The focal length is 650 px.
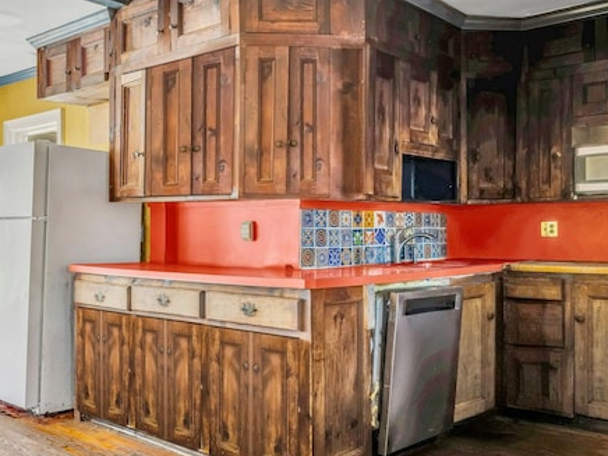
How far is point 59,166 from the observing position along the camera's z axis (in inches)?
153

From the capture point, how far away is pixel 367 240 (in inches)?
153

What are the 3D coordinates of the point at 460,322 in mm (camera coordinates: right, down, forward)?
(795, 480, 3297)

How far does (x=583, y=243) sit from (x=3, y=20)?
4103 mm

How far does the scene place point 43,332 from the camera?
151 inches

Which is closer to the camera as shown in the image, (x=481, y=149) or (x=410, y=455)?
(x=410, y=455)

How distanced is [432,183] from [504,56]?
3.26 ft

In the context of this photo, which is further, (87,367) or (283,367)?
(87,367)

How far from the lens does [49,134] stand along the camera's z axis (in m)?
5.82

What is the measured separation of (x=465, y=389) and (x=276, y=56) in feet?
6.67

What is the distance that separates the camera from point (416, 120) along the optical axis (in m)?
3.81

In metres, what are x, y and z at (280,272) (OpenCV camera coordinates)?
(-0.11, 0.22, 3.22)

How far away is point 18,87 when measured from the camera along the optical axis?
602 centimetres

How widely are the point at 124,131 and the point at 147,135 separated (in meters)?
0.24

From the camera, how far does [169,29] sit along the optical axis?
374 cm

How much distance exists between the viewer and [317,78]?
3337 millimetres

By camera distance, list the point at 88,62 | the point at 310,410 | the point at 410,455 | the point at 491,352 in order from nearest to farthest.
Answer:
1. the point at 310,410
2. the point at 410,455
3. the point at 491,352
4. the point at 88,62

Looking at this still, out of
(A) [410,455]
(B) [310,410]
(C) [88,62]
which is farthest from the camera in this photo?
(C) [88,62]

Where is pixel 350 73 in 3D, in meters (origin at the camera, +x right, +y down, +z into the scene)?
(0.24, -0.81, 3.40)

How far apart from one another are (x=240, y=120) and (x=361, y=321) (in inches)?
48.9

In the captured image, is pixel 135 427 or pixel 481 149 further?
pixel 481 149

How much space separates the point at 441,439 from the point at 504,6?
8.32ft

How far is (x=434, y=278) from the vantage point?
319cm
